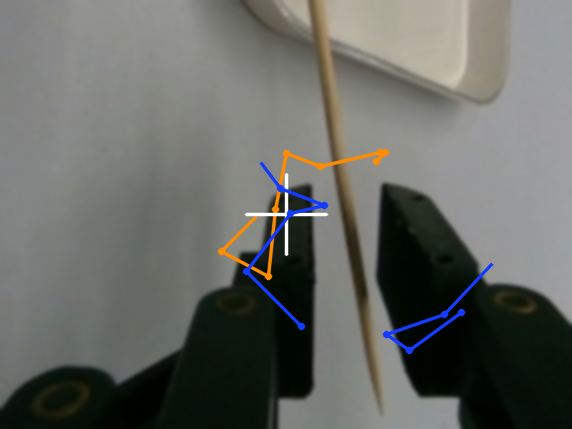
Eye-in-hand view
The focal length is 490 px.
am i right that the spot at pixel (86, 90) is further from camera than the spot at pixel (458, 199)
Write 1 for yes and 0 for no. 0
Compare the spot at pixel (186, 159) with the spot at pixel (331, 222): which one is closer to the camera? The nearer one is the spot at pixel (186, 159).
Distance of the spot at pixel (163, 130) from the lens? Somewhere near 5.0 in.
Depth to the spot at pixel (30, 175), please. I'd say 4.2 in.
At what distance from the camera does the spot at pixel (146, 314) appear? It's about 4.9 in away.
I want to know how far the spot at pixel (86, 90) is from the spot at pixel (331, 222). 3.5 in or so.
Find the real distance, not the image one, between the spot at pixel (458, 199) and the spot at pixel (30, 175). About 7.1 in, straight-line.
